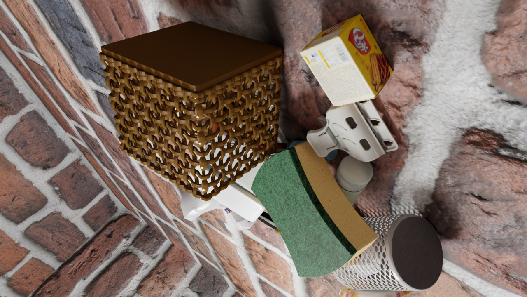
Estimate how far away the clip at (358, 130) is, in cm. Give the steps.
Edges: (307, 141), (396, 141)
True span ≈ 15.8 cm
Span in pixels = 396 - 307 = 89 px
Focal length ≈ 380 px
Depth = focal length · true span / span in pixels = 380 · 15.8 / 89 = 67.5 cm
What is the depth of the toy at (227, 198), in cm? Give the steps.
Edges: (182, 193), (263, 162)
True span ≈ 27.1 cm
Span in pixels = √((263 - 182)² + (193 - 162)²) = 87 px
Depth = focal length · true span / span in pixels = 380 · 27.1 / 87 = 118.4 cm
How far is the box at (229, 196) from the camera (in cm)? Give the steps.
Edges: (182, 193), (264, 161)
True span ≈ 21.7 cm
Span in pixels = √((264 - 182)² + (193 - 161)²) = 88 px
Depth = focal length · true span / span in pixels = 380 · 21.7 / 88 = 93.7 cm
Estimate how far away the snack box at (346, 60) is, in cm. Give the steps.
Edges: (328, 28), (370, 99)
True span ≈ 12.2 cm
Span in pixels = √((370 - 328)² + (99 - 28)²) = 82 px
Depth = focal length · true span / span in pixels = 380 · 12.2 / 82 = 56.5 cm
